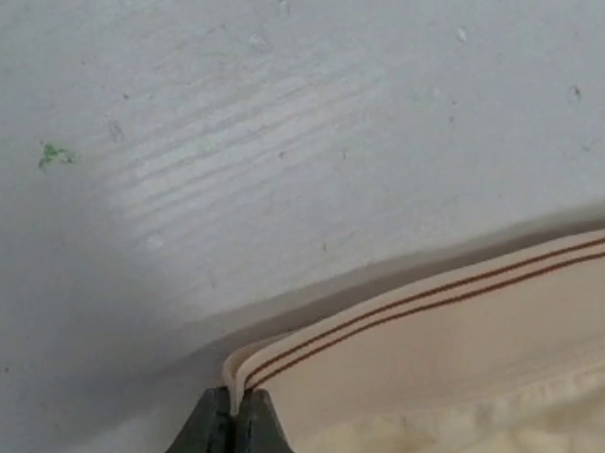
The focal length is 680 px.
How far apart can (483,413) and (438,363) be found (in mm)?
25

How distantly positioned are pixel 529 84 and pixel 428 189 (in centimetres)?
3.7

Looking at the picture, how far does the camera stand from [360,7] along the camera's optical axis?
148 mm

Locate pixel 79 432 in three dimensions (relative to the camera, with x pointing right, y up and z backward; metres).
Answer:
(-0.051, -0.047, -0.150)

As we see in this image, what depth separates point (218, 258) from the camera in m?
0.15

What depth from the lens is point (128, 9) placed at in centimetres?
12.8

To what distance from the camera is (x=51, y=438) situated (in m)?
0.15

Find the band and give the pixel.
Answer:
(529,295)

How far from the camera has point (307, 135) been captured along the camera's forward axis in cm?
15.2

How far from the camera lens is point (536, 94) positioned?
0.18 m

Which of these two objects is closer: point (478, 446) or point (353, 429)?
point (353, 429)

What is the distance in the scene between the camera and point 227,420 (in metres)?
0.12

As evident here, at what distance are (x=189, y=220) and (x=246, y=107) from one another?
27 millimetres

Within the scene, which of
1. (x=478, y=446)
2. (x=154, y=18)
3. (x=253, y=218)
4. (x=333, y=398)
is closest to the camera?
(x=154, y=18)

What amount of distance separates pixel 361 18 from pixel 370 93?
16 mm

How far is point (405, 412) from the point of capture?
0.605ft

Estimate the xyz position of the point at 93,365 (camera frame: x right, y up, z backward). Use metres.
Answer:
(-0.046, -0.031, -0.147)

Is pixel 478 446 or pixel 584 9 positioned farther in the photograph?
pixel 478 446
